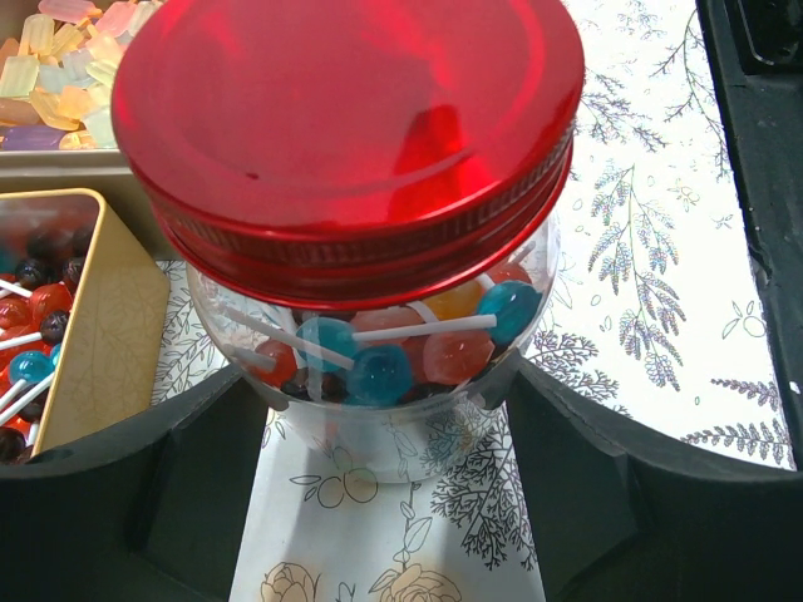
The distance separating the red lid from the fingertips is 0.102m.
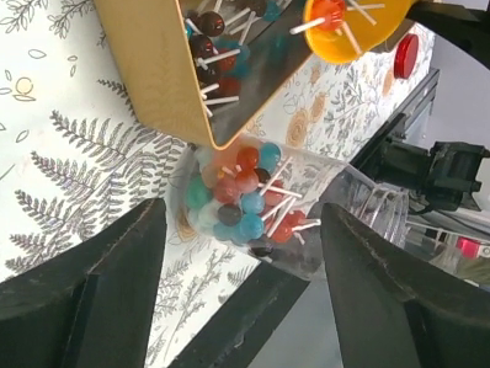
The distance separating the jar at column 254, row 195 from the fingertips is 0.134m.
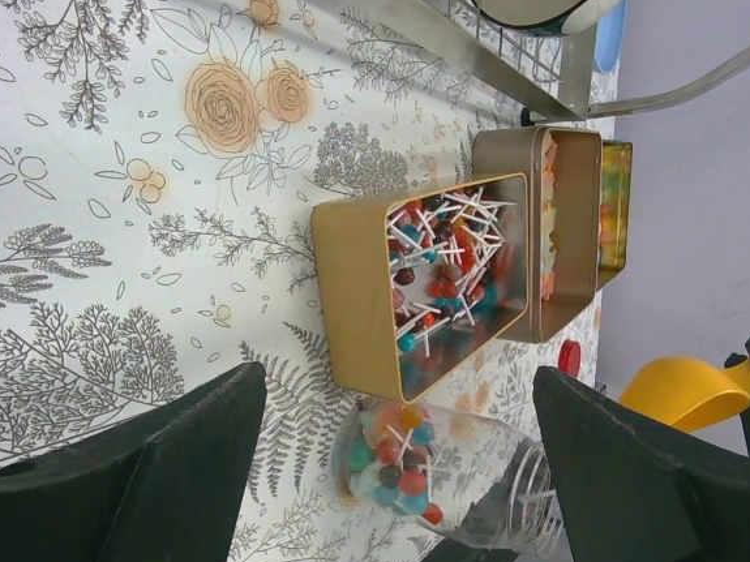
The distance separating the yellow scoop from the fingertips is 0.211m.
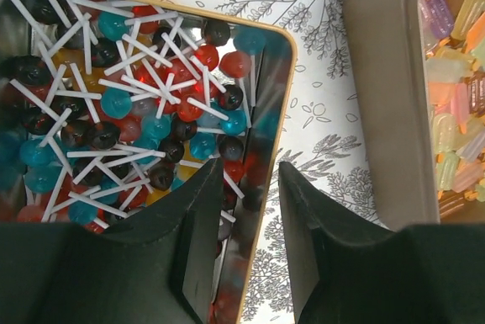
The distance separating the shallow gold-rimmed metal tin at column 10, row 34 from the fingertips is 0.116m.
